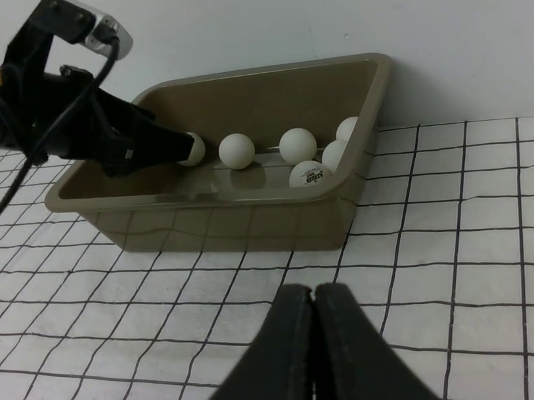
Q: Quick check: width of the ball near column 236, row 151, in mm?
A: around 39 mm
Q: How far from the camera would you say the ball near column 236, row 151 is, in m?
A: around 0.643 m
